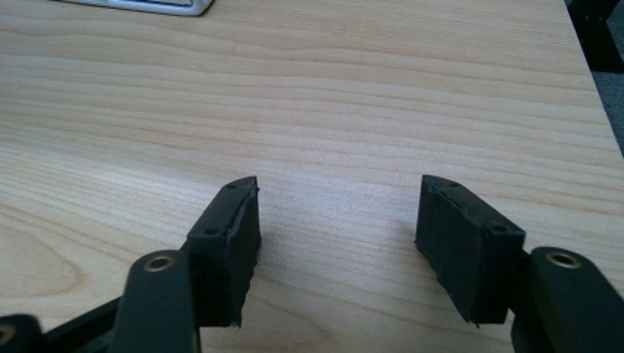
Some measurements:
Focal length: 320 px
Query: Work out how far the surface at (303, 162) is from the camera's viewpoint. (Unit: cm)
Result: 12.5 cm.
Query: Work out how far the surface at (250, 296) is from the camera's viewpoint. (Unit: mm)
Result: 99 mm.
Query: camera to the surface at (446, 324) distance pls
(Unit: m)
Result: 0.095 m.
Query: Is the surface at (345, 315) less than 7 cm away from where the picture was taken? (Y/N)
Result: N.
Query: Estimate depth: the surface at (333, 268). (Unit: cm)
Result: 10.4 cm.
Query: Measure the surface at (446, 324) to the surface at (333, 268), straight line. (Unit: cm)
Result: 3.7 cm.
